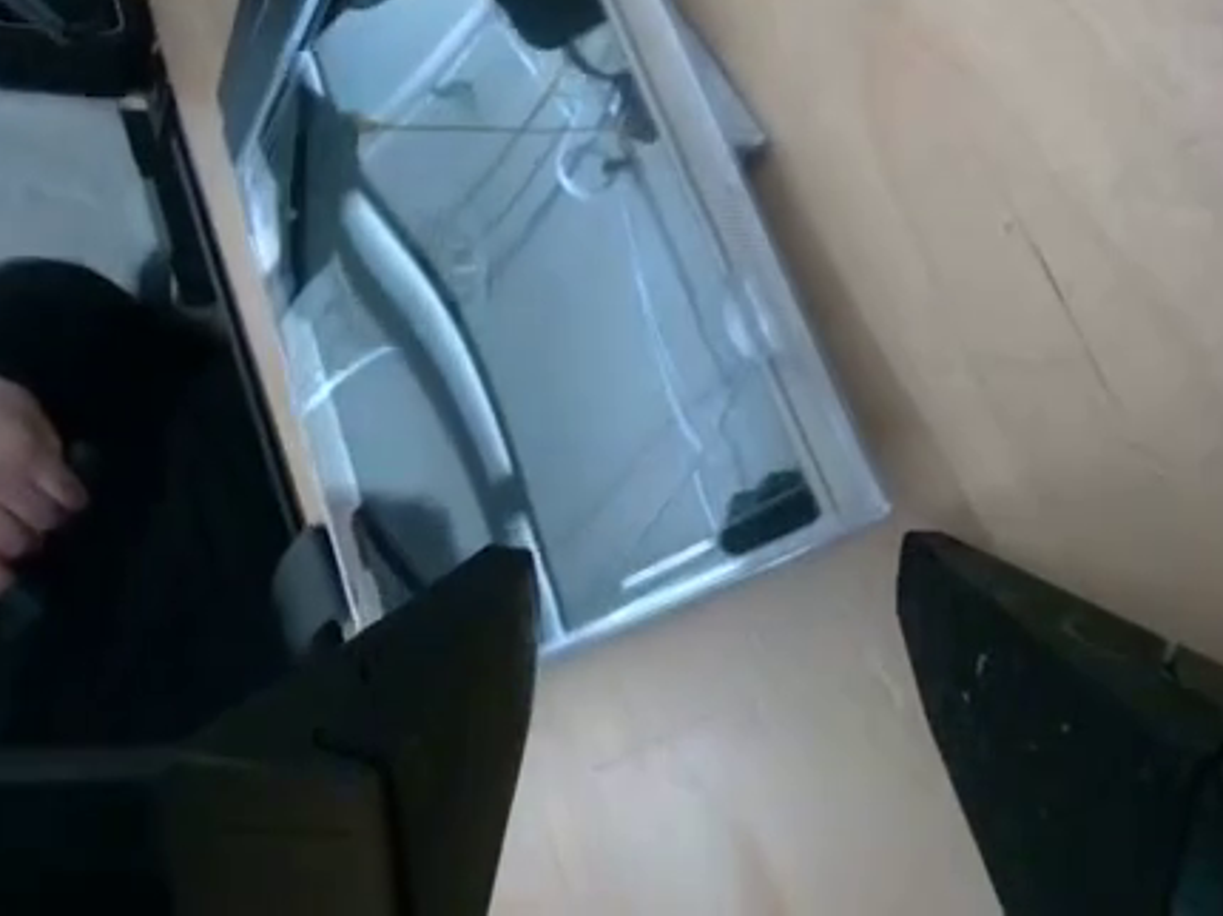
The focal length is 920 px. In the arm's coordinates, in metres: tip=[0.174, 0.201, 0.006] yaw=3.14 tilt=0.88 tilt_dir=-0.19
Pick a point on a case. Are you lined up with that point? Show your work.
Case: pixel (817, 507)
Going straight down, the gripper lands at: (796, 543)
Error right in the image ~ 0.003 m
Error up in the image ~ 0.006 m
Image right, in the arm's axes = (cos(yaw), sin(yaw)) = (cos(3.14), sin(3.14)) = (-1.000, 0.002)
Image up, in the arm's axes = (-sin(yaw), cos(yaw)) = (-0.002, -1.000)
Move = error right * image right + error up * image up = 0.003 * (-1.000, 0.002) + 0.006 * (-0.002, -1.000) = (-0.003, -0.006) m
Goal = tip + move = (0.174, 0.201) + (-0.003, -0.006) = (0.171, 0.195) m
Length of the move = sqrt((-0.003)**2 + (-0.006)**2) = 0.007 m
Lined up (within 0.02 m)? 0.007 < 0.02, so yes
